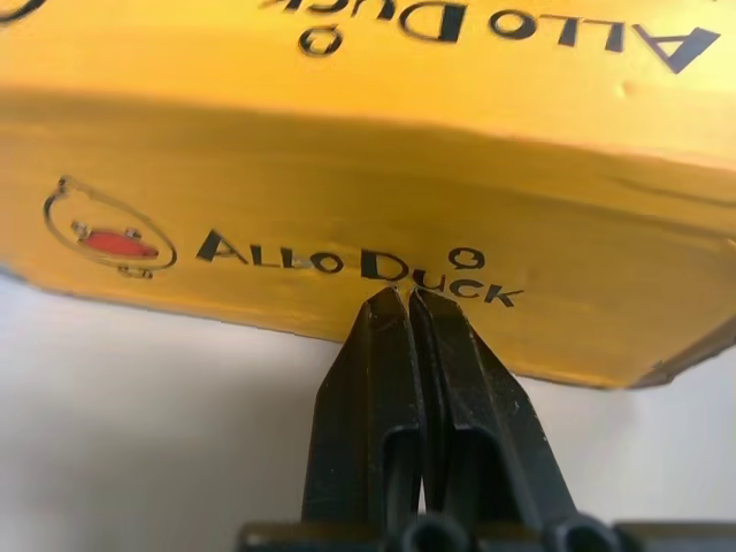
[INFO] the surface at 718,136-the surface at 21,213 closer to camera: The surface at 718,136
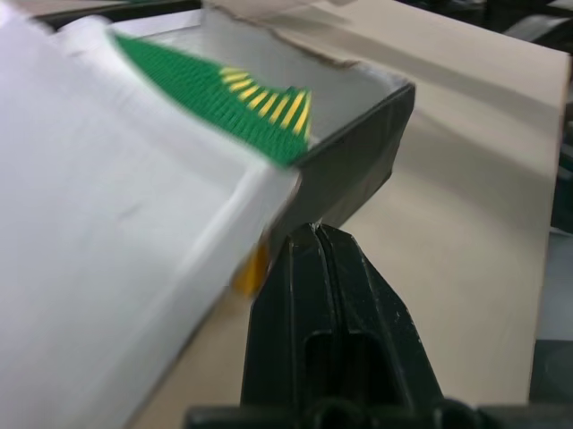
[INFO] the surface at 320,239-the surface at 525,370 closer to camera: The surface at 320,239
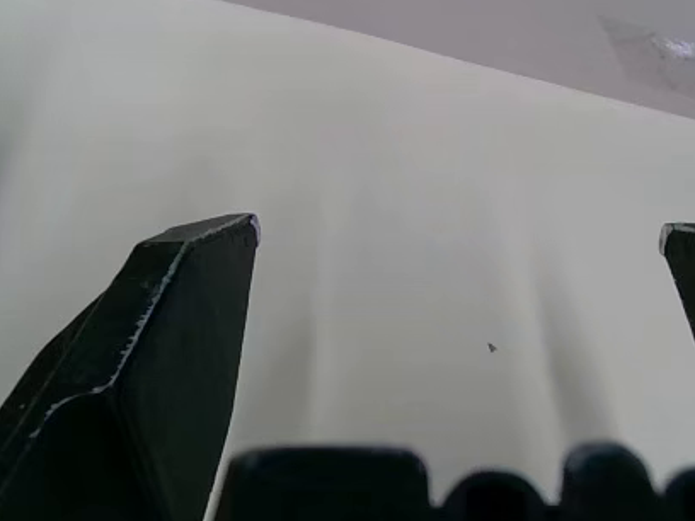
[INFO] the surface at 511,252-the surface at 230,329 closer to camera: The surface at 230,329
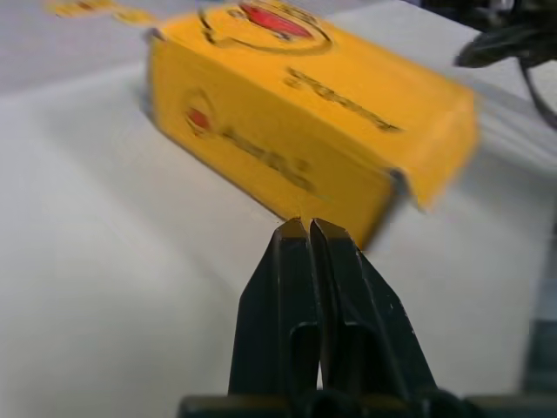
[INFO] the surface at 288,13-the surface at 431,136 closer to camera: The surface at 431,136
